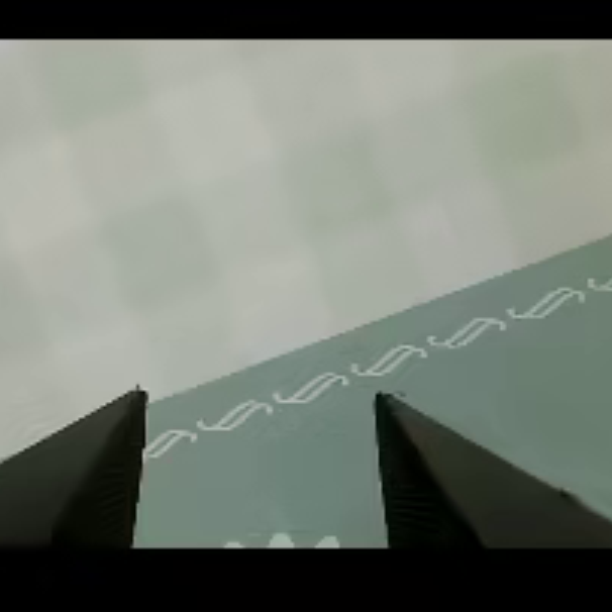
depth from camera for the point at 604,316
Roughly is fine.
0.31 meters
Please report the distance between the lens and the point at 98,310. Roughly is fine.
0.30 meters
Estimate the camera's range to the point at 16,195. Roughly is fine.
0.29 meters
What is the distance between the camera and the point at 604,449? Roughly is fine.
0.32 meters
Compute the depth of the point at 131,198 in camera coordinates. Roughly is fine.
0.29 meters
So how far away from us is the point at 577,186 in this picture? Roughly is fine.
0.30 meters
